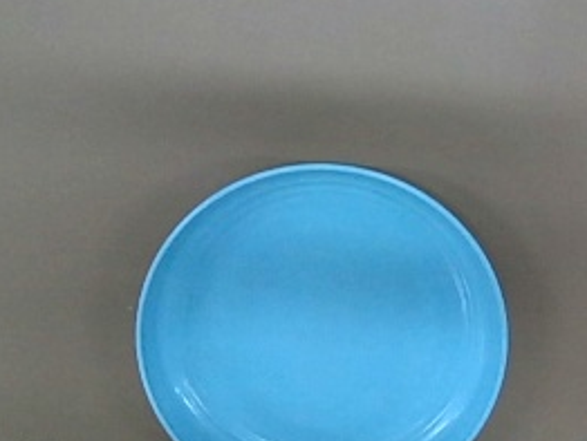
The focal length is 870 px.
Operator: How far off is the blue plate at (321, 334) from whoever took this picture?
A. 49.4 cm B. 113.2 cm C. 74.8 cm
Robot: A
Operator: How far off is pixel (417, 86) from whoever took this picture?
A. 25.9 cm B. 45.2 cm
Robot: B
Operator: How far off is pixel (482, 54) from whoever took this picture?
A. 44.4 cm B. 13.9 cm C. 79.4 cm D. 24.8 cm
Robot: A
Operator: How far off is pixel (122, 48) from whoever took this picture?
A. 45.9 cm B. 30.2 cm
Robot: A
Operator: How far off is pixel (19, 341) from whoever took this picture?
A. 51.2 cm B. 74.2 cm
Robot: A
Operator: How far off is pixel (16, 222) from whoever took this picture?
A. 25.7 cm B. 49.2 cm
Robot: B
